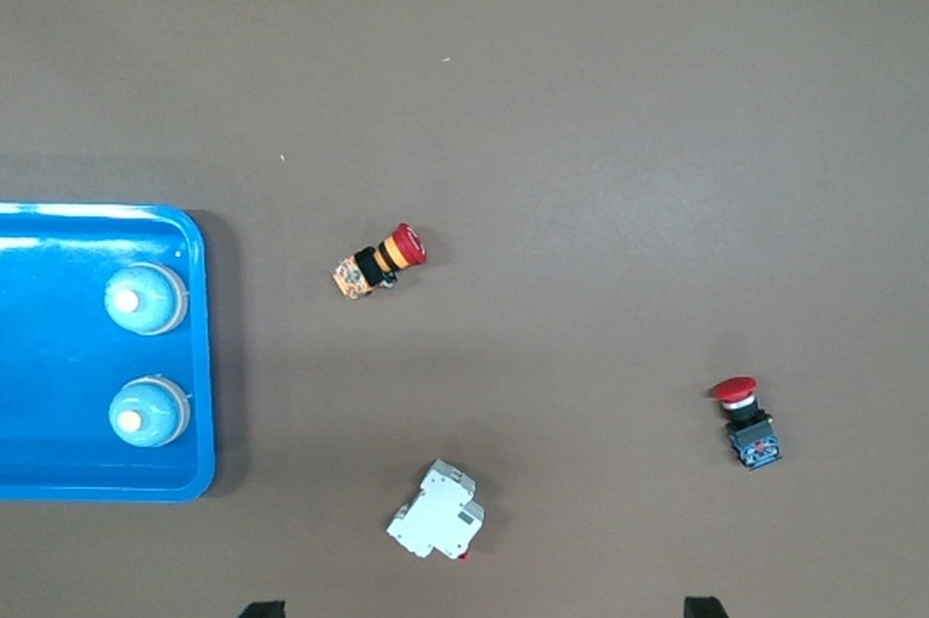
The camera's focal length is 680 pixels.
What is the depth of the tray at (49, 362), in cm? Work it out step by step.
True span ≈ 26.4 cm
Edges: (90, 205), (90, 500)
Span in pixels = 500 - 205 = 295 px
Depth = focal length · true span / span in pixels = 680 · 26.4 / 295 = 60.9 cm
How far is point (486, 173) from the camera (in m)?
0.593
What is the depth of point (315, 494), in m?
0.639
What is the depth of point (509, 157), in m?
0.591
